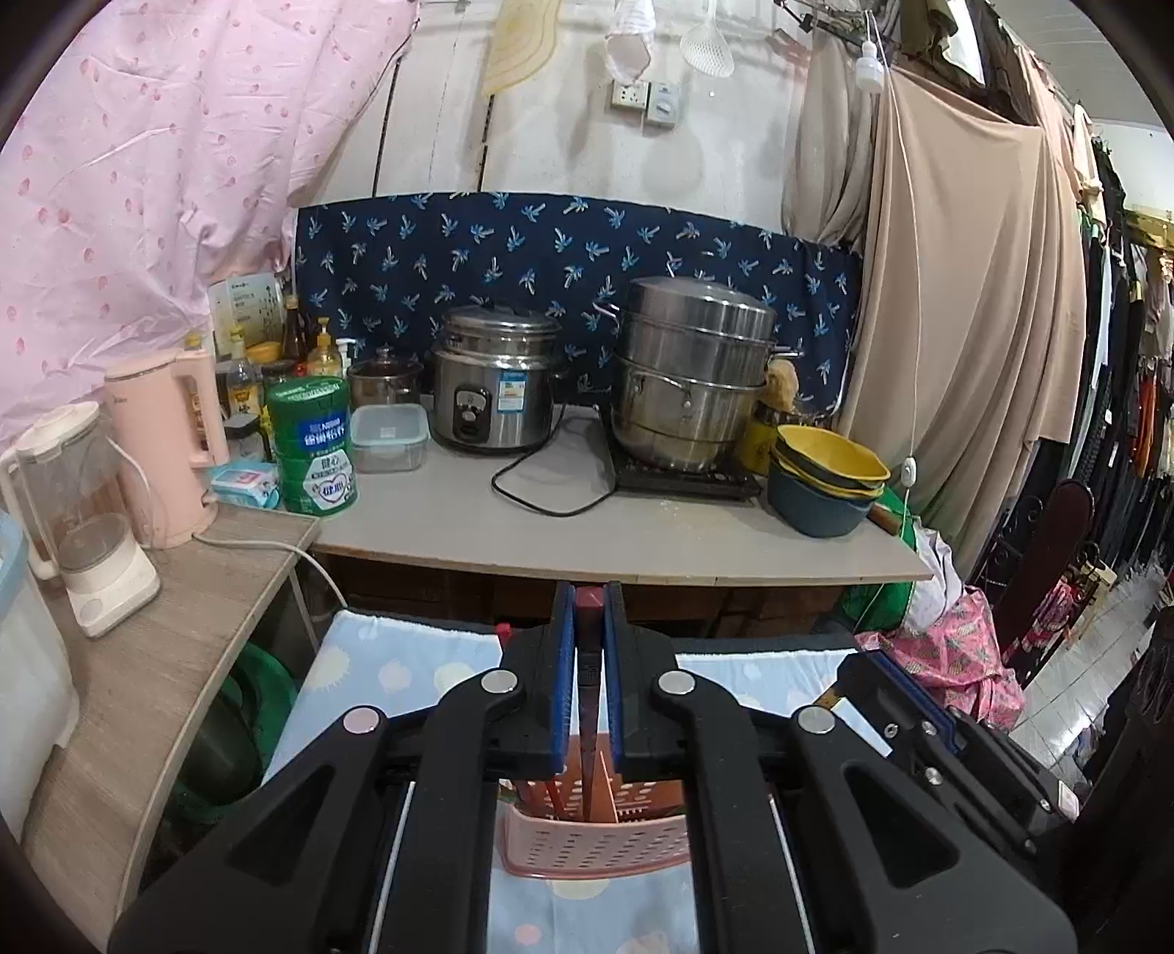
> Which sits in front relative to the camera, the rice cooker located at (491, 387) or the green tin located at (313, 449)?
The green tin, by the look of it.
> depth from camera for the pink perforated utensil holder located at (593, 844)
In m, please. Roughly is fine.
About 0.21 m.
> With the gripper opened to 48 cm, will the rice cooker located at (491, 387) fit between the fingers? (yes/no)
Yes.
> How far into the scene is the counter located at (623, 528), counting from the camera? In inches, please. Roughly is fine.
27 in.
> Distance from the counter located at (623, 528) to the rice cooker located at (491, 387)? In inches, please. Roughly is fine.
It's about 13 in.
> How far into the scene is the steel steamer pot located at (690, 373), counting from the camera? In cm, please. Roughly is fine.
70 cm.
